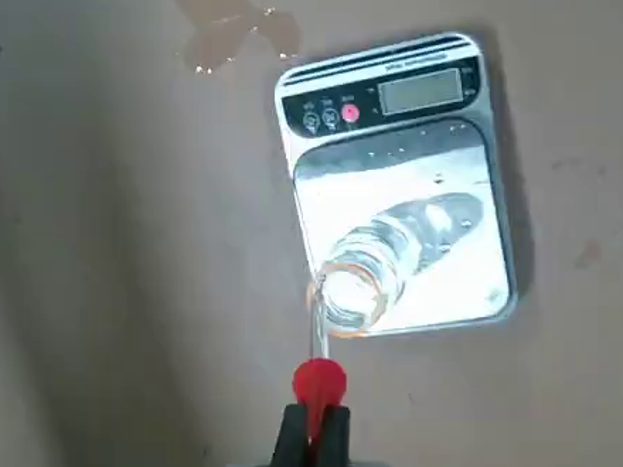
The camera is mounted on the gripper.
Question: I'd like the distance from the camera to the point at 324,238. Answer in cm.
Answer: It's roughly 39.6 centimetres from the lens.

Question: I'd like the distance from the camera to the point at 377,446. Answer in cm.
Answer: It's roughly 46.2 centimetres from the lens.

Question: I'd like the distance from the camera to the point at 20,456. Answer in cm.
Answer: It's roughly 58.6 centimetres from the lens.

